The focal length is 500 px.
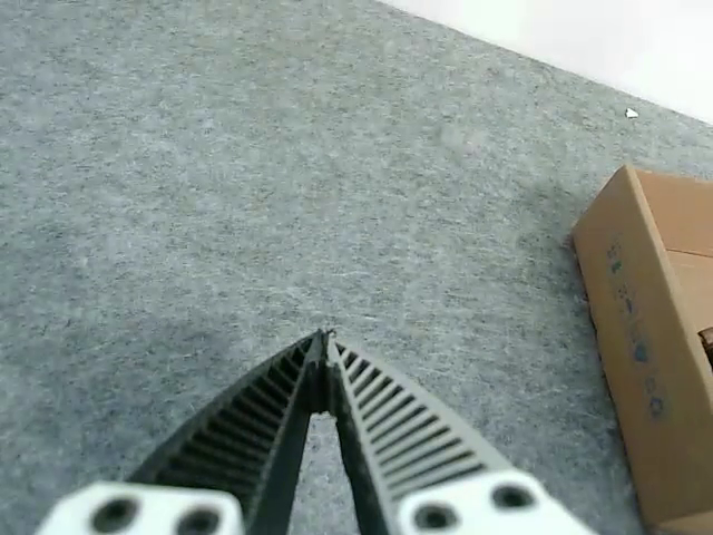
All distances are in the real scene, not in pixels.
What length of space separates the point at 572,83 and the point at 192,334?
33.9 cm

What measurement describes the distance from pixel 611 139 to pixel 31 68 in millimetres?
370

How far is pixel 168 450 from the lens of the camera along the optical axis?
3.43 inches

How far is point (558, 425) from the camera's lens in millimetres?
210

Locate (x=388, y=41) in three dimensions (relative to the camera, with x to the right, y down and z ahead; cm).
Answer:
(2.4, -17.0, 38.1)

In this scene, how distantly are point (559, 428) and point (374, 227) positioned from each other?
12.6 cm

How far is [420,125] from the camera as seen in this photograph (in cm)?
32.3

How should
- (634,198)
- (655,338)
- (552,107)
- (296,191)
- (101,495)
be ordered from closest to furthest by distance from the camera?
(101,495) < (655,338) < (634,198) < (296,191) < (552,107)

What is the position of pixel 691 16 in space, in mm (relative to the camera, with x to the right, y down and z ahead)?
(234, -175, 349)

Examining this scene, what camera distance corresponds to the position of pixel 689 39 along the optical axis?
35.9 centimetres

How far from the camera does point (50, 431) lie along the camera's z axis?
17.7cm

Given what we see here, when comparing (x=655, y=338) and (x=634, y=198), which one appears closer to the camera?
(x=655, y=338)

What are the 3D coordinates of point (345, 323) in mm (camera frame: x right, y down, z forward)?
(-5, 25, 223)

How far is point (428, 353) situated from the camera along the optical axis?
22.0 cm

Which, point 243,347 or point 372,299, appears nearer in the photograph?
point 243,347

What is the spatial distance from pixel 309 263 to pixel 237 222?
0.042 m

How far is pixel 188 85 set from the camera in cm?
30.8

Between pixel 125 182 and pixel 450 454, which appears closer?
pixel 450 454

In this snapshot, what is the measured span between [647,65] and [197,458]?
42.8cm

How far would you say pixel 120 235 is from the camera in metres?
0.232

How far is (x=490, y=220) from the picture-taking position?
279 mm

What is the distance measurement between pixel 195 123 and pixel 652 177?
0.242 m

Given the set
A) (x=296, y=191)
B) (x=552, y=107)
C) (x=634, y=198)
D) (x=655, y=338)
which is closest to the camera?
(x=655, y=338)
